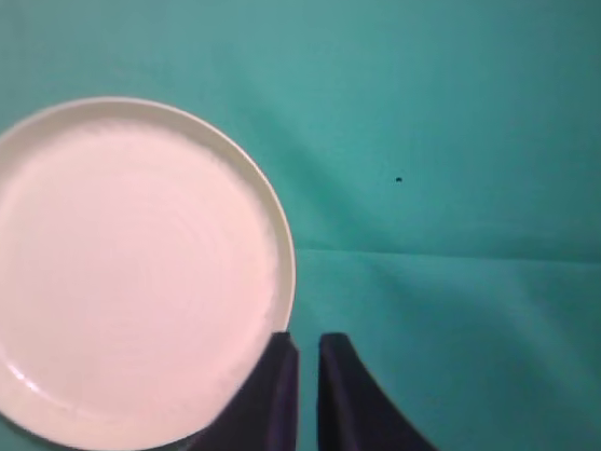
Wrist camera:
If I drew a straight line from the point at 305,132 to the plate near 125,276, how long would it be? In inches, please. Just about 5.4 in.
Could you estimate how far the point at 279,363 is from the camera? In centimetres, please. 9.8 cm from the camera.
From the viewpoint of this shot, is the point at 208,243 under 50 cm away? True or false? true
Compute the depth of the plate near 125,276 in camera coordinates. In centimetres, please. That's 31.6 cm.
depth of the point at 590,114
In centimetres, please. About 33.1 cm.
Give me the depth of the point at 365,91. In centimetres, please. Maybe 32.6 cm.
